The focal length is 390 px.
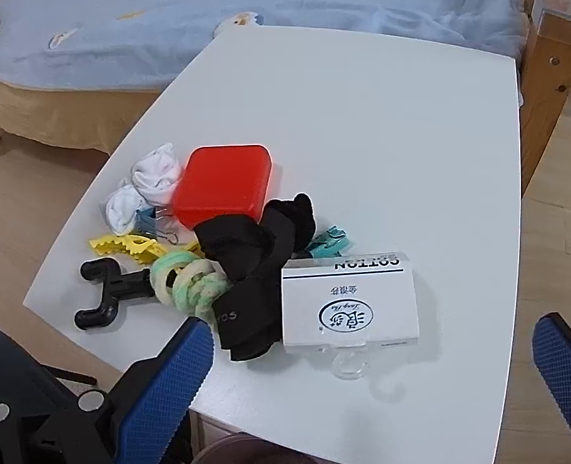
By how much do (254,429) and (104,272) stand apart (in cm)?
14.4

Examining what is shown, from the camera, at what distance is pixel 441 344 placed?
0.193 m

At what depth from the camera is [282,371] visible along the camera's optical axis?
8.01 inches

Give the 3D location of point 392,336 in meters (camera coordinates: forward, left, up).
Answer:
(0.169, -0.048, -0.049)

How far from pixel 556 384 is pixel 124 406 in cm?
10.5

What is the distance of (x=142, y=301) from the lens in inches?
9.60

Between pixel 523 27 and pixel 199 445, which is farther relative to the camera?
pixel 199 445

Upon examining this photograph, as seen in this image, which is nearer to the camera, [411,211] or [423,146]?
[411,211]

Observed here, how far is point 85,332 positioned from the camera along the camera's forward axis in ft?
0.783

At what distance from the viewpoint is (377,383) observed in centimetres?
19.0

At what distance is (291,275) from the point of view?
0.621 feet

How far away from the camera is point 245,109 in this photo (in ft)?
1.081

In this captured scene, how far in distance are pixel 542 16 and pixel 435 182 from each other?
23.3cm

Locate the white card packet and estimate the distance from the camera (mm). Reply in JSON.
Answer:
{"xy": [349, 304], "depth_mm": 179}

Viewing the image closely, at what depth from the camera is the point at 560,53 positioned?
0.296m

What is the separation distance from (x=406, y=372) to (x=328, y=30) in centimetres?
36.1

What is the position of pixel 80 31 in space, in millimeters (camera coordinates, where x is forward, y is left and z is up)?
(687, 483, 422)
